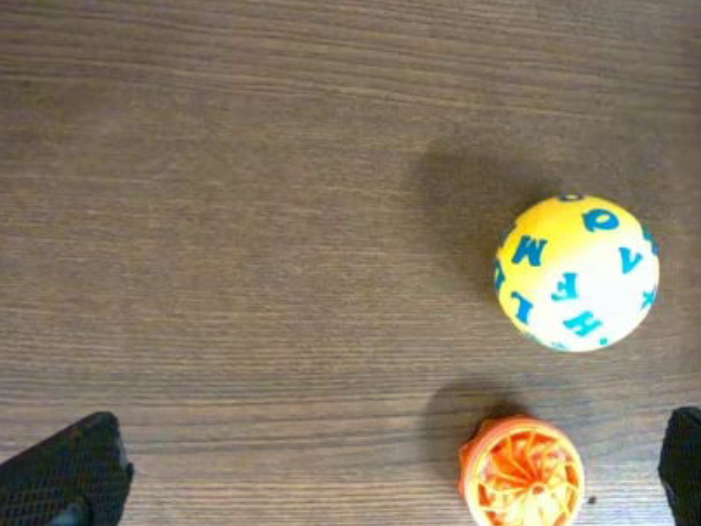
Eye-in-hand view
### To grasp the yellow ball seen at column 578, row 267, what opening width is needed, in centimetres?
About 6.3 cm

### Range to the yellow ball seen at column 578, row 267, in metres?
About 0.211 m

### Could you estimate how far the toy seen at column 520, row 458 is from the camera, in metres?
About 0.238 m

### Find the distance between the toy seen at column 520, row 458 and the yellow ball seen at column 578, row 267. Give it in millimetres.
About 88 mm

